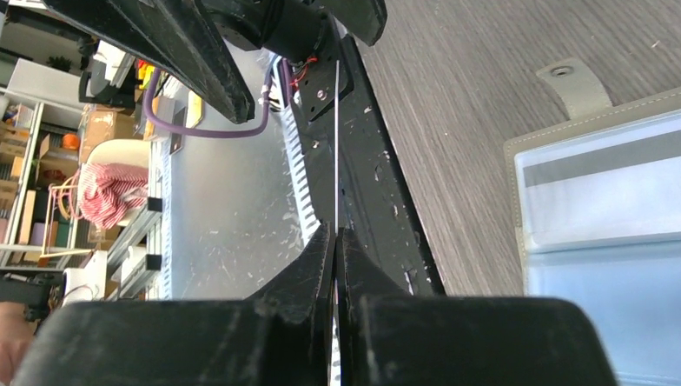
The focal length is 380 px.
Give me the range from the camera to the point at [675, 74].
19.3 cm
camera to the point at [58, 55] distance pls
372.1 cm
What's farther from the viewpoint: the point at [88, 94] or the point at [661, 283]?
The point at [88, 94]
